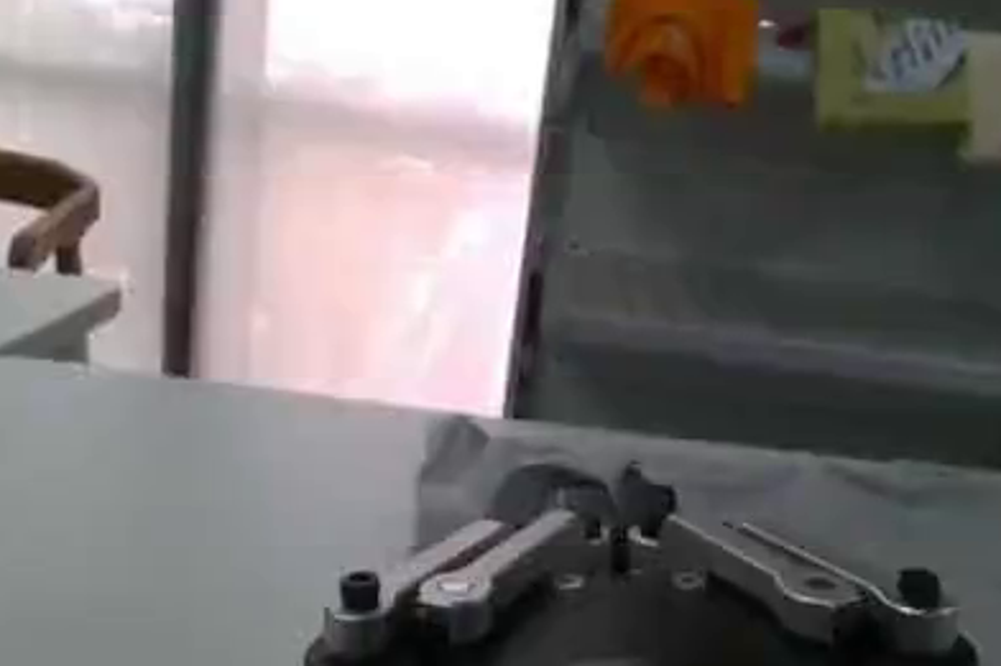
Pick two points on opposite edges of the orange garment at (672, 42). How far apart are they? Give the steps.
True size ≈ 17.6 cm
Opposite edges: (606, 42), (754, 42)
Size in the image = 754 - 606 = 148 px
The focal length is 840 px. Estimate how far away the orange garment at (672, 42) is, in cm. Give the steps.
Depth = focal length × true size / size in the image = 840 × 17.6 / 148 = 99.9 cm
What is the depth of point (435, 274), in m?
1.682
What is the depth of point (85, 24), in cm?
161.5
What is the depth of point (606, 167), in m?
1.404
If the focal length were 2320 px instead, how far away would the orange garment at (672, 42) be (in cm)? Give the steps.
Depth = focal length × true size / size in the image = 2320 × 17.6 / 148 = 275.9 cm
